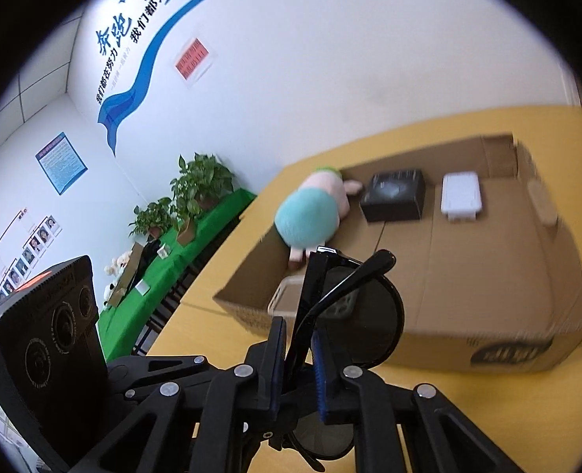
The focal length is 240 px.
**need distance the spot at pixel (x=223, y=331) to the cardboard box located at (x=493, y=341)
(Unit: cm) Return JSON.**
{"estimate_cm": 43.7}

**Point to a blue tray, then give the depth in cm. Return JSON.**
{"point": null, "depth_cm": null}

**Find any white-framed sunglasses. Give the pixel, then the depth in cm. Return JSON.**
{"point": null, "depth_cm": null}

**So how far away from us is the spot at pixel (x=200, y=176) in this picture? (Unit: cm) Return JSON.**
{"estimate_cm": 122.2}

